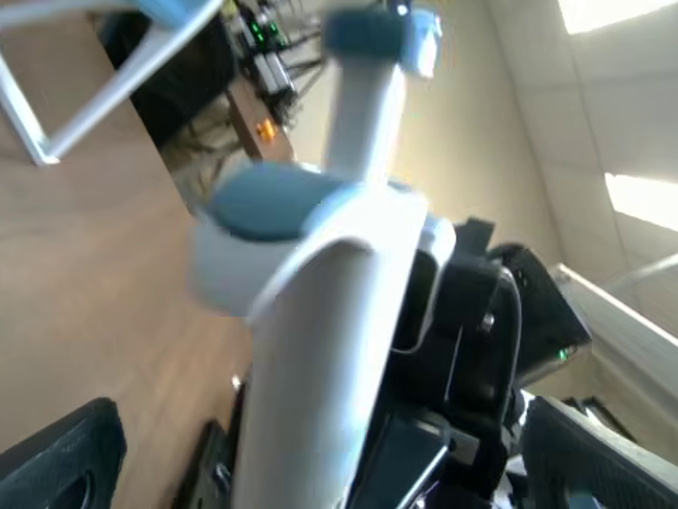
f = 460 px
Estimate, in the real 3D scene, the distance from the surface at (620, 209) to the white shaft at (328, 325). Use a full sentence. Answer: Taking depth into account, the surface at (620, 209) and the white shaft at (328, 325) are 4.23 m apart.
Estimate, in the real 3D scene, the distance from the surface at (545, 201) to the surface at (509, 48). Use a full sentence. Answer: Taking depth into account, the surface at (545, 201) and the surface at (509, 48) are 1.47 m apart.
Estimate, in the real 3D scene, the distance from the surface at (633, 64) to the surface at (533, 424). Use a full sentence. Answer: Taking depth into account, the surface at (633, 64) and the surface at (533, 424) are 3.74 m apart.
Estimate, in the real 3D scene, the distance from the surface at (144, 47) to the surface at (509, 144). Use a full sentence. Answer: Taking depth into account, the surface at (144, 47) and the surface at (509, 144) are 4.42 m apart.
